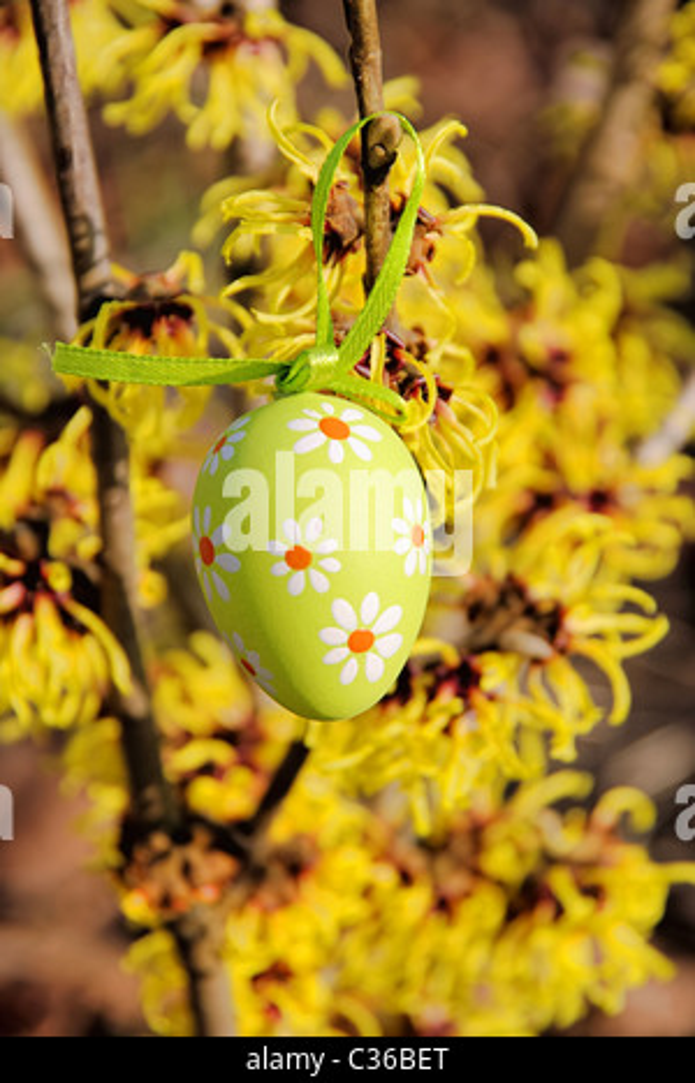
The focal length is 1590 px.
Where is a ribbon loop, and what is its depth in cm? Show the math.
Pixel: (313, 359)
Endpoints: (63, 373), (411, 244)
Apparent size = √((411 - 63)² + (373 - 244)²) = 371 px
Real size ≈ 5.5 cm
Distance = focal length · real size / apparent size = 1590 · 5.5 / 371 = 23.6 cm
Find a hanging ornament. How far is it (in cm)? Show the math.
Pixel: (309, 503)
Endpoints: (323, 716), (346, 133)
Apparent size = √((346 - 323)² + (716 - 133)²) = 583 px
Real size ≈ 8.6 cm
Distance = focal length · real size / apparent size = 1590 · 8.6 / 583 = 23.5 cm
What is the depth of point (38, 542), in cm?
27.8
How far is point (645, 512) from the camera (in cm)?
33.1
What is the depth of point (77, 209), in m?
0.25
